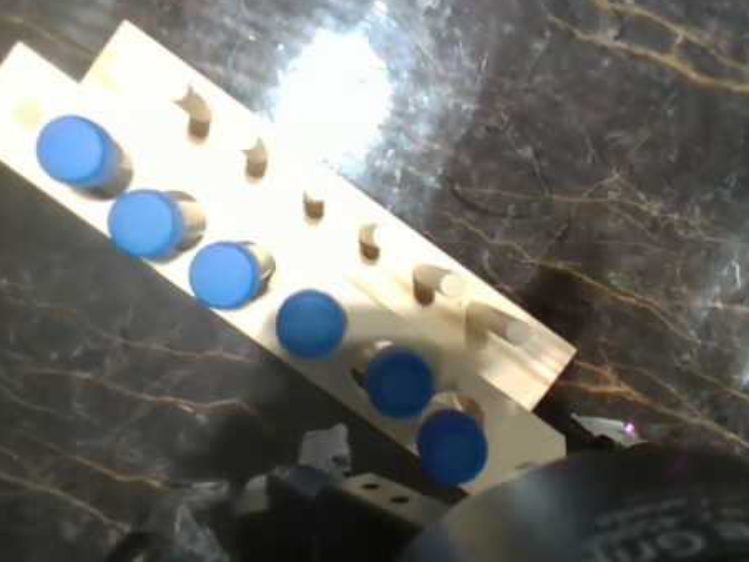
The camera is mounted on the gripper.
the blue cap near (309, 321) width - 0.8 in.
